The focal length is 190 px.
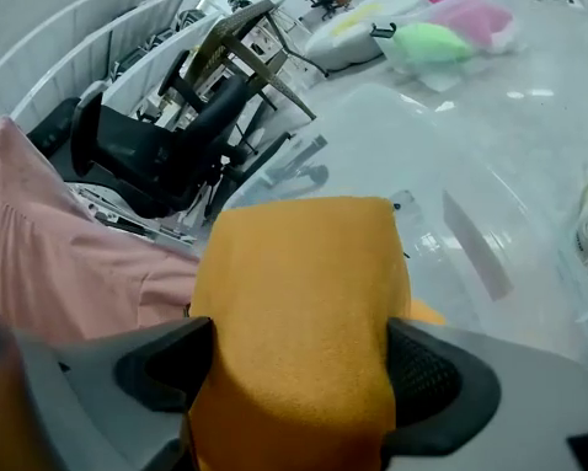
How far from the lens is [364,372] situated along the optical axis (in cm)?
7.7

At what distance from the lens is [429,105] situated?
1.521 feet

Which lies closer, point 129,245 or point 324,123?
point 324,123

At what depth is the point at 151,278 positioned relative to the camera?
31.9cm

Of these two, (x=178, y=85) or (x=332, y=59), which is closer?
(x=178, y=85)

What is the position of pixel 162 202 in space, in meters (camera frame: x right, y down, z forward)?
(-0.384, -0.094, 0.475)

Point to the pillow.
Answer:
(301, 311)

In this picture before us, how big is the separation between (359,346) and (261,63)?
108.6 cm

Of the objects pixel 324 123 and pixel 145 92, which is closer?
pixel 324 123

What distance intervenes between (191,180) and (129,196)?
0.926ft

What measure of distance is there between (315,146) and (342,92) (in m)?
0.815

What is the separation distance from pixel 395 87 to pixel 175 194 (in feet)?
3.071

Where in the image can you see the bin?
[485,201]

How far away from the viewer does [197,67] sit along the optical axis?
0.626 meters

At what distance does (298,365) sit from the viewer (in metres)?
0.079

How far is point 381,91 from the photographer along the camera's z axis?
237mm

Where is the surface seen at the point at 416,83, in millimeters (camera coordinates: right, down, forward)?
(490, -607, 527)

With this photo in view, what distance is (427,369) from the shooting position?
2.22 inches

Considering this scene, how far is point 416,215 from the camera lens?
39.3cm
